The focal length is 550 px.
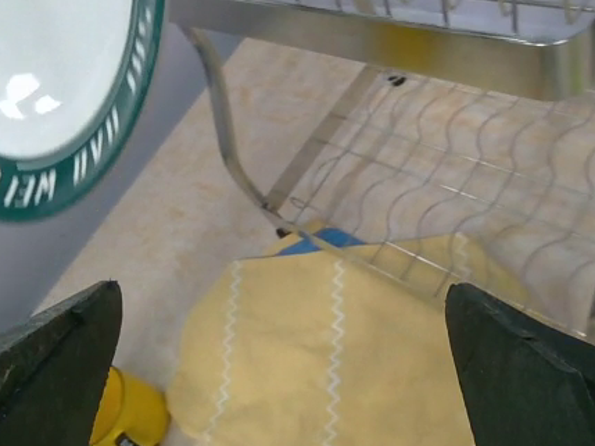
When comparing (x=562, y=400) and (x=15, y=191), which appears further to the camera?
(x=15, y=191)

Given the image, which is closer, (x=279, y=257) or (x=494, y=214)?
(x=494, y=214)

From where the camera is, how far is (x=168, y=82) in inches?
36.72

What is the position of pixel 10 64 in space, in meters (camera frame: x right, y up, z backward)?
(-0.124, 0.068, -0.232)

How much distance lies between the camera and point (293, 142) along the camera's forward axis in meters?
0.763

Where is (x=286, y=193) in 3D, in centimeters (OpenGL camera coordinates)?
(-1.3, 3.5, -64.4)

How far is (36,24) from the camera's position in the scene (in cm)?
22.1

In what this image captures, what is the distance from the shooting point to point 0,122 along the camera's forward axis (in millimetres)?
237

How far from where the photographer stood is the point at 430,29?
0.223 metres

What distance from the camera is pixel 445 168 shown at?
631 mm

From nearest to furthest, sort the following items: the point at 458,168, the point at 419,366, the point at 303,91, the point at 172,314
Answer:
the point at 419,366, the point at 458,168, the point at 172,314, the point at 303,91

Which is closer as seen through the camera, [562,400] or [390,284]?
[562,400]

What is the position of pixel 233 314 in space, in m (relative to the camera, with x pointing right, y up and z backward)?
(-0.074, -0.106, -0.634)

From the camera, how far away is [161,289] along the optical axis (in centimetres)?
72.4

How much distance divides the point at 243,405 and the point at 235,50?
62.2 cm

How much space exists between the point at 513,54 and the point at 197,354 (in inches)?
20.51

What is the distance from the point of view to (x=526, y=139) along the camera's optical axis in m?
0.605

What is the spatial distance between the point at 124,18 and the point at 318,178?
53.0cm

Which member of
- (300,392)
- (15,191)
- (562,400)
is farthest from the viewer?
(300,392)

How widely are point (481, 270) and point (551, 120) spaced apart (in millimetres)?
209

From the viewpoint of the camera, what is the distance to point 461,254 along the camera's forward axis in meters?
0.541

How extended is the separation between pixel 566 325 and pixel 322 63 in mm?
521

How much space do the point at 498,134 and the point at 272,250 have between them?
0.980 feet
